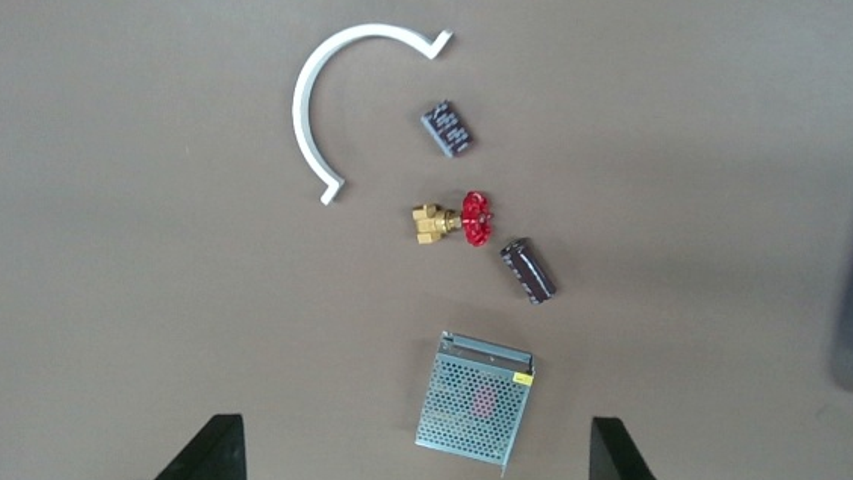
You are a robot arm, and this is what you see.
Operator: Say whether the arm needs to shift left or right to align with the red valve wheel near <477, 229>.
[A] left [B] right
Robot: B
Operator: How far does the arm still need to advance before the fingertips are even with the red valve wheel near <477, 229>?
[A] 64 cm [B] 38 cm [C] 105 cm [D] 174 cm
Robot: B
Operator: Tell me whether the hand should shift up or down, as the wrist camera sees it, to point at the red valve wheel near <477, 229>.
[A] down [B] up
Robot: B
